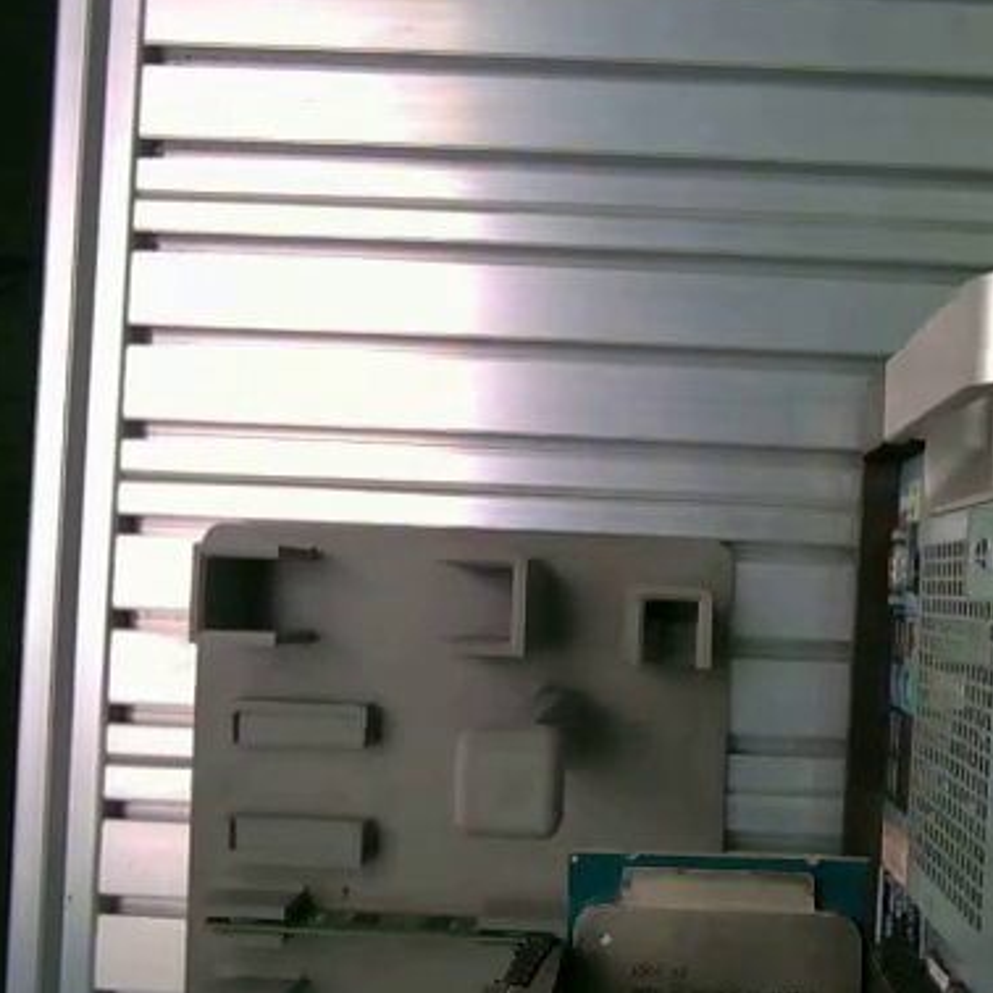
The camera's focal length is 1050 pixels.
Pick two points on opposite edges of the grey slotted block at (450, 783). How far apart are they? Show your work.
True size ~ 21.5 cm
Opposite edges: (196, 777), (724, 790)
Size in pixels = sqrt((724 - 196)**2 + (790 - 777)**2) = 528 px
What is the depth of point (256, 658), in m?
0.423
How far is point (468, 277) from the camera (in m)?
0.432
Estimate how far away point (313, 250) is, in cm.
43.5
